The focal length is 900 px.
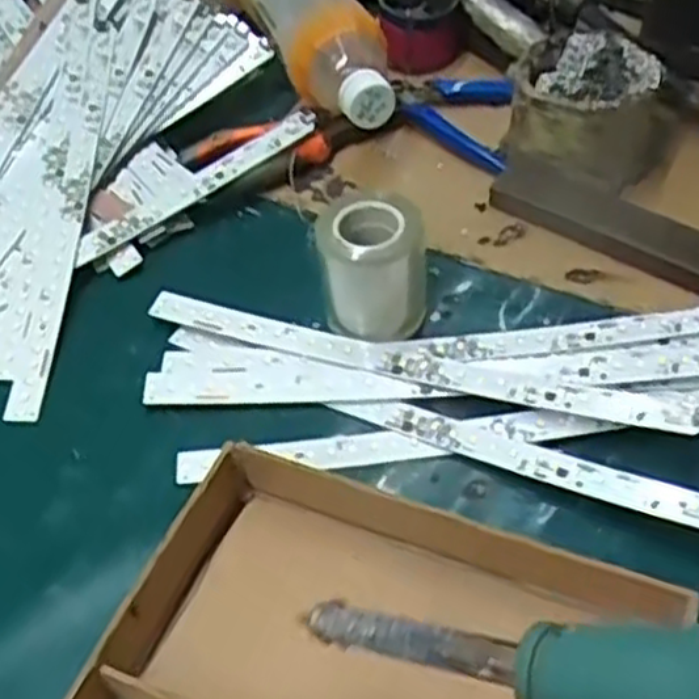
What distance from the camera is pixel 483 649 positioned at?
26.5 cm

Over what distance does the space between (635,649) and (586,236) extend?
1.000 ft

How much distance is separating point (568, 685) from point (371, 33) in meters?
0.412

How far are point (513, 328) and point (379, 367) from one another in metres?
0.078

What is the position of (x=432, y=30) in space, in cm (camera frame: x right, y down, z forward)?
(5.6, -21.5, 61.3)

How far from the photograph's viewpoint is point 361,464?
0.430m

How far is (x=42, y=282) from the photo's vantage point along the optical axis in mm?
508

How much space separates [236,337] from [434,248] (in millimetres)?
127

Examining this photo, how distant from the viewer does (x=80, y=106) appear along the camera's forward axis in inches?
22.43

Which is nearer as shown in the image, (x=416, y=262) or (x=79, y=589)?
(x=79, y=589)

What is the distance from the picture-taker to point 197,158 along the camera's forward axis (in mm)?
568

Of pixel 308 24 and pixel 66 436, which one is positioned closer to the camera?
pixel 66 436

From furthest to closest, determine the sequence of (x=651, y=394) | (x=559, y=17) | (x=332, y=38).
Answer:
(x=559, y=17), (x=332, y=38), (x=651, y=394)

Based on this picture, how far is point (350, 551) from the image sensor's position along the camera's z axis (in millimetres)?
393

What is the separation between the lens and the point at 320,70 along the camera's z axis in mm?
550

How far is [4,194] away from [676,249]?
0.388 m

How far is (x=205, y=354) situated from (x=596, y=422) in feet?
0.653

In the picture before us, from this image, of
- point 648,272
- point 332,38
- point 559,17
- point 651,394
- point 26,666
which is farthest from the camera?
point 559,17

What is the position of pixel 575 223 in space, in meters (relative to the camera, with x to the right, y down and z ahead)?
(0.125, -0.070, 0.505)

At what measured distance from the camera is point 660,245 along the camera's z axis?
47.9 centimetres

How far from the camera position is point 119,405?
0.460 meters

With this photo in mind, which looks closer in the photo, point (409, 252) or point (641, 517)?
point (641, 517)

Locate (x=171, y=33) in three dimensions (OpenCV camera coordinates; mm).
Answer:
(-117, -207, 591)
